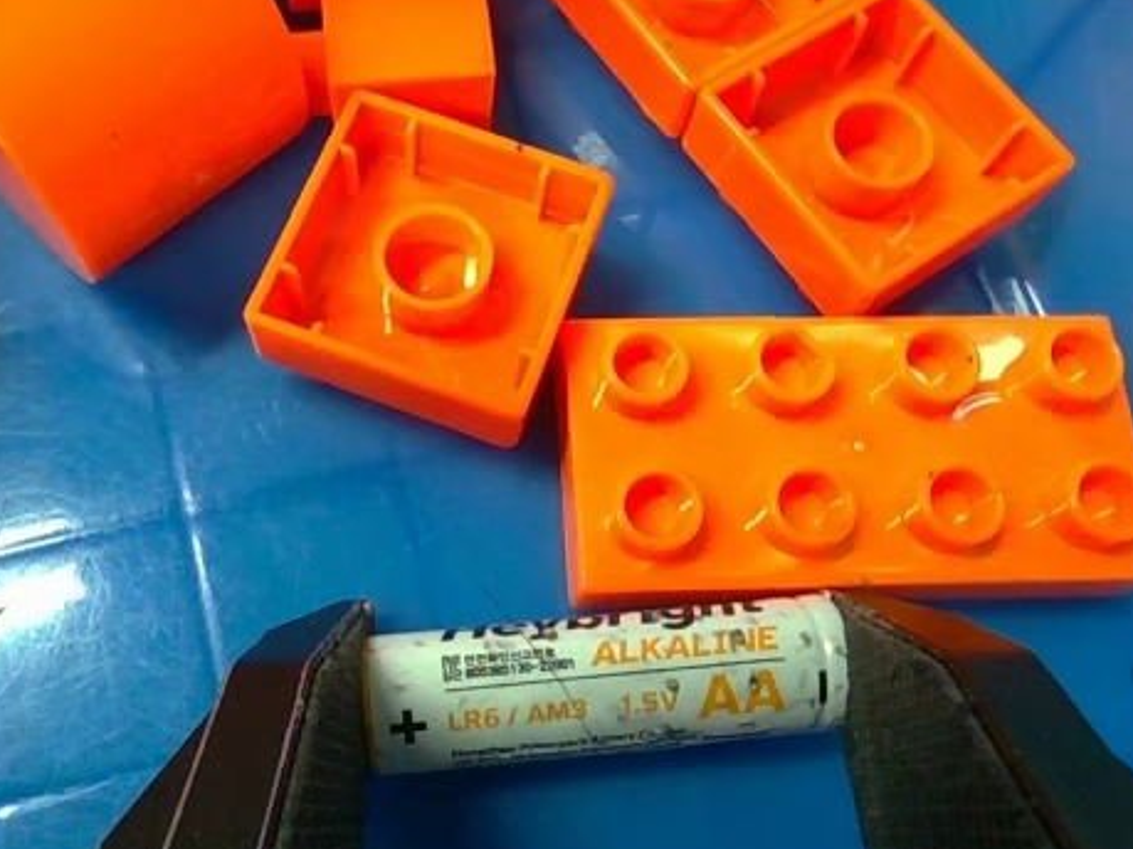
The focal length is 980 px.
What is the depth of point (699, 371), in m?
0.108
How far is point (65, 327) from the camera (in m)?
0.114
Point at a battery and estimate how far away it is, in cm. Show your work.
Position in the image: (603, 682)
Edges: (600, 616), (613, 751)
Apparent span = √((613 − 600)² + (751 − 616)²) = 136 px
Actual span ≈ 1.4 cm
Distance from the camera = focal length × actual span ÷ apparent span = 980 × 1.4 ÷ 136 = 10.1 cm
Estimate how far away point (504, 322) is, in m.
0.108
